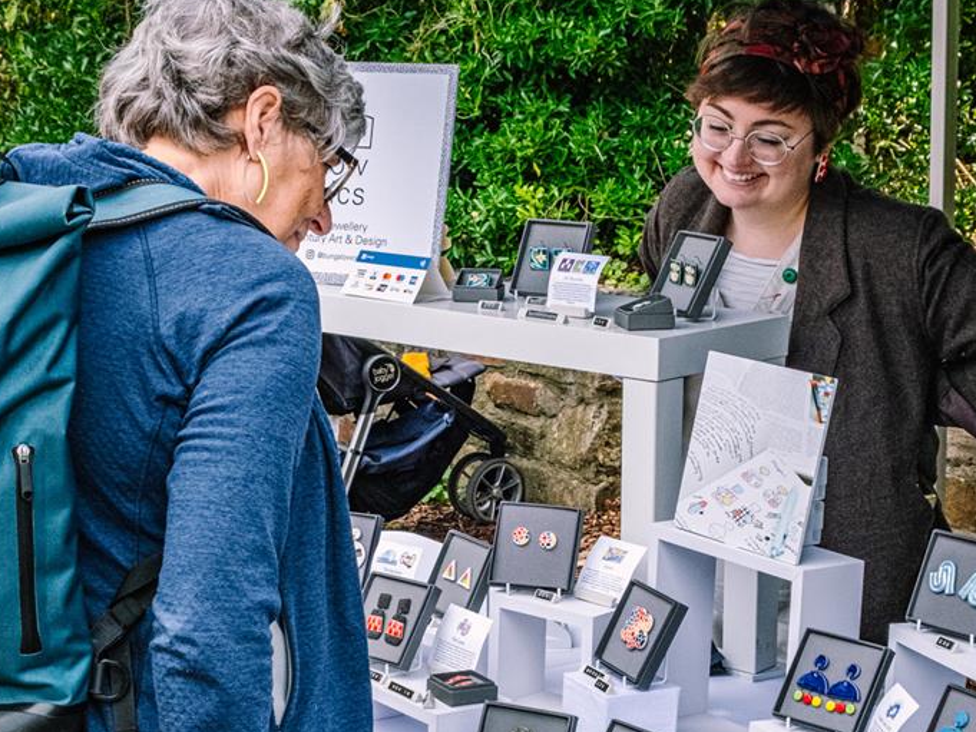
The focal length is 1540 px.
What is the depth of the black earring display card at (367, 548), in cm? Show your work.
Edges: (353, 512), (362, 584)
Physical size ≈ 10.7 cm
Size in pixels = √((362 − 353)² + (584 − 512)²) = 73 px
Distance from the camera = focal length × physical size / size in pixels = 1540 × 10.7 / 73 = 225.7 cm
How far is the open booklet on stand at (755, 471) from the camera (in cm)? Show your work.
Edges: (776, 365), (738, 552)
Physical size ≈ 23.2 cm
Size in pixels = √((776 − 738)² + (552 − 365)²) = 191 px
Distance from the camera = focal length × physical size / size in pixels = 1540 × 23.2 / 191 = 187.1 cm
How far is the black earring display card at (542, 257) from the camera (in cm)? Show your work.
Edges: (518, 249), (590, 249)
Physical size ≈ 10.7 cm
Size in pixels = 590 − 518 = 72 px
Distance from the camera = focal length × physical size / size in pixels = 1540 × 10.7 / 72 = 228.9 cm
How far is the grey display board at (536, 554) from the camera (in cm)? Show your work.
Edges: (541, 504), (531, 592)
Physical size ≈ 11.7 cm
Size in pixels = √((541 − 531)² + (592 − 504)²) = 89 px
Distance from the camera = focal length × physical size / size in pixels = 1540 × 11.7 / 89 = 202.4 cm
